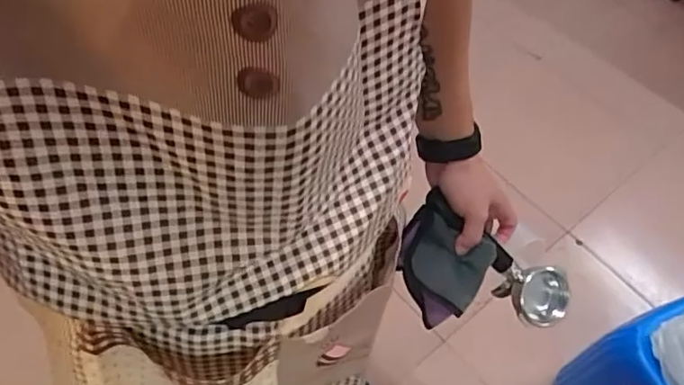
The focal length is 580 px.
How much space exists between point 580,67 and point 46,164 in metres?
2.200

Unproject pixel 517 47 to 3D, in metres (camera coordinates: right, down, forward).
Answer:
(0.646, -0.537, 2.126)

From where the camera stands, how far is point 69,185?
11.33 inches

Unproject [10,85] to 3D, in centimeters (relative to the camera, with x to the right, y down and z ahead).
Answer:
(-14.2, -4.6, 24.7)

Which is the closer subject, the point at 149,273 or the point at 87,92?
the point at 87,92

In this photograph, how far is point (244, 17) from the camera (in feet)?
0.645

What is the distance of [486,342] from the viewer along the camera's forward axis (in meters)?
1.405

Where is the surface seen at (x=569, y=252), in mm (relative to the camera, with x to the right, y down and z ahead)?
(636, 168, 1612)

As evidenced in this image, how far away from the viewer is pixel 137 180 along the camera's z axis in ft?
0.969

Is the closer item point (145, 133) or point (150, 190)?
point (145, 133)

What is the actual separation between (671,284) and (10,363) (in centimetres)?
161.1

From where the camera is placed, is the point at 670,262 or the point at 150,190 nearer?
the point at 150,190

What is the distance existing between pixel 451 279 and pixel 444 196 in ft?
0.311

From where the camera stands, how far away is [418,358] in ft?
4.599

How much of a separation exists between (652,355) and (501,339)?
426mm

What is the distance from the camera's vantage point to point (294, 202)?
312mm

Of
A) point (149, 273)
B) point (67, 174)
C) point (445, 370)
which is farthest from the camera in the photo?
point (445, 370)

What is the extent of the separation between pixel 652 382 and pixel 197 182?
1005mm

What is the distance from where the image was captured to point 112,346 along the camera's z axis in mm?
446

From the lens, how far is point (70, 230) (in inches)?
11.78

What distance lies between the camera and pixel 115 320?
36.1 centimetres

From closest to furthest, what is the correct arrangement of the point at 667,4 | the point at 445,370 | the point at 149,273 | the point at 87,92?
the point at 87,92, the point at 149,273, the point at 445,370, the point at 667,4

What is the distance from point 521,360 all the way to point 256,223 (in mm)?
1208
